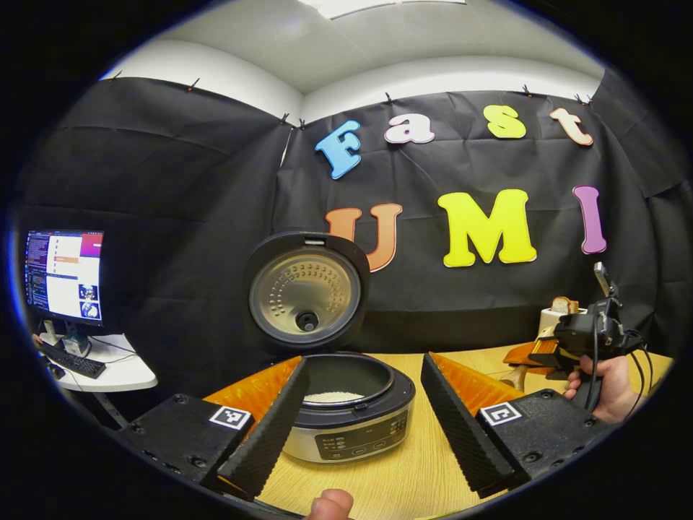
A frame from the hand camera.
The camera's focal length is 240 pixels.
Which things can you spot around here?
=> Rice cooker, gripper jaws, table, colourful letters, black backdrop, monitor, keyboard, hands
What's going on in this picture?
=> A fisheye view shows two gripper jaws on either side of an open rice cooker on a wooden table, with a hand holding another device at the right and a computer screen at the left.
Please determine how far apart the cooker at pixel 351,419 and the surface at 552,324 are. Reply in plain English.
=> About 63.1 centimetres, straight-line.
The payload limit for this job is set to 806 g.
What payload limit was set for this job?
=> 806 g
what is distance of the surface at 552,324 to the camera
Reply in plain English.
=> Maybe 42.9 centimetres.
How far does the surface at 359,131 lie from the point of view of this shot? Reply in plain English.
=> Maybe 93.3 centimetres.
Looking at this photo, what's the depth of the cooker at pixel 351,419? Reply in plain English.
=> About 18.2 centimetres from the camera.
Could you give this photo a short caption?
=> A gripper reaches toward an open rice cooker in front of a black backdrop with colourful letters.
